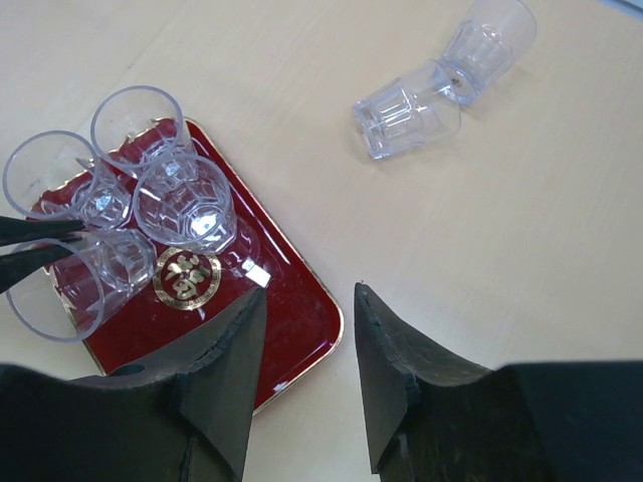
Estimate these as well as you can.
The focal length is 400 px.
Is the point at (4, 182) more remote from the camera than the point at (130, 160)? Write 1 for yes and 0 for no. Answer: 0
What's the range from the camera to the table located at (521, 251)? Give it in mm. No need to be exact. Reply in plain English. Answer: That's 330 millimetres.
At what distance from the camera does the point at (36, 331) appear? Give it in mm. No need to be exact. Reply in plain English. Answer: Around 307 millimetres.
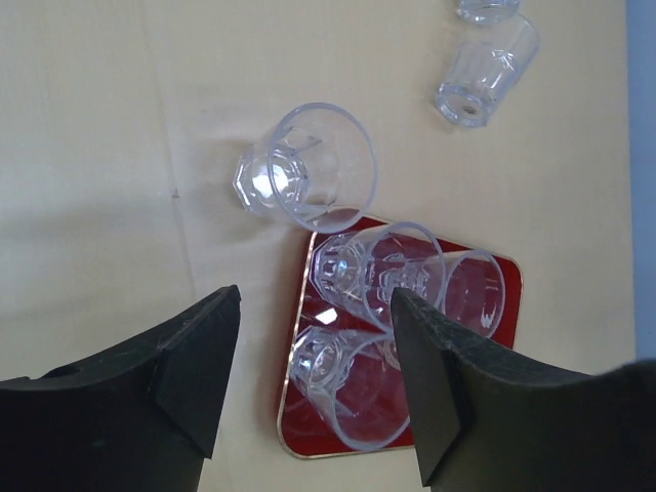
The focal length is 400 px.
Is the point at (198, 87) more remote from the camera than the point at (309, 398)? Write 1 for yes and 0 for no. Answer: 0
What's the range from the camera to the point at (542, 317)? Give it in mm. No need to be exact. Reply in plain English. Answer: That's 440 millimetres.
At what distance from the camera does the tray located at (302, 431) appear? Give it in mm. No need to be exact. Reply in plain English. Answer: Around 267 millimetres.
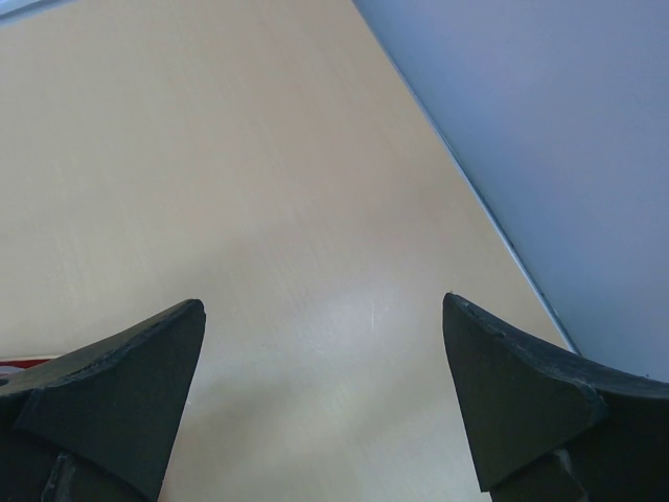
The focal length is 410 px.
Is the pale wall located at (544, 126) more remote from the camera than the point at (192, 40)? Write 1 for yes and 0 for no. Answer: 0
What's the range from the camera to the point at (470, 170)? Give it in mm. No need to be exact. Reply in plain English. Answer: That's 397 millimetres.
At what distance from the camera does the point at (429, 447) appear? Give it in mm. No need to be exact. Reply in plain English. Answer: Around 306 millimetres.
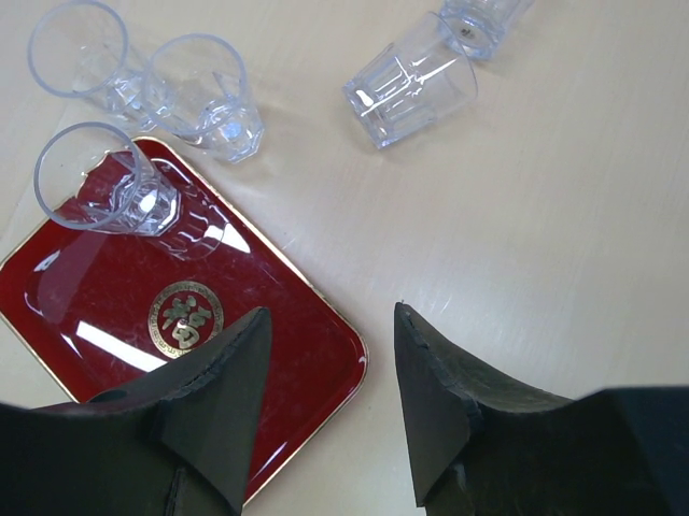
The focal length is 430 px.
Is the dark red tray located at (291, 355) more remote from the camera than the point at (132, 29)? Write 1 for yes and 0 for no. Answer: 0
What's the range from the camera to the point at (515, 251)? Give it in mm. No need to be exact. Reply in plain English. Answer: That's 293 millimetres.
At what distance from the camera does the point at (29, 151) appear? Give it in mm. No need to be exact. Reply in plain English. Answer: Around 328 millimetres.
